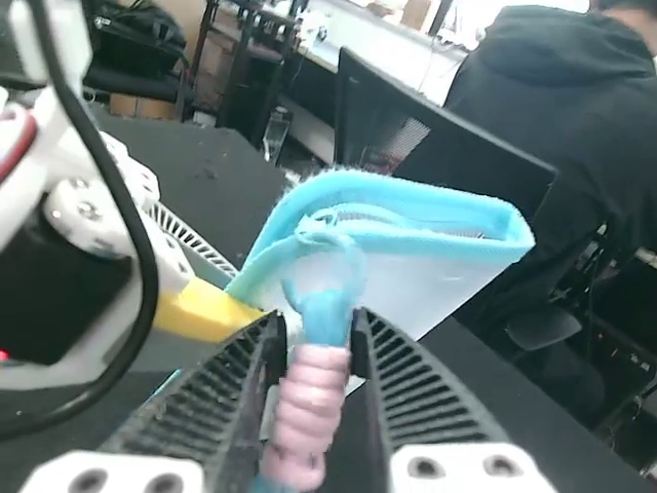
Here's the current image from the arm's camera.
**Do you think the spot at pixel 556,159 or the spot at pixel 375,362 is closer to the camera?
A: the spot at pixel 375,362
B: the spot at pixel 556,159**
A

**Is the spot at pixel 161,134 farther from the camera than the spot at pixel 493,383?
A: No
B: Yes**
B

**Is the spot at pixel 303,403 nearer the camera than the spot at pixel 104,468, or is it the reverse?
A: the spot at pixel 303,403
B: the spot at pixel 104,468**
B

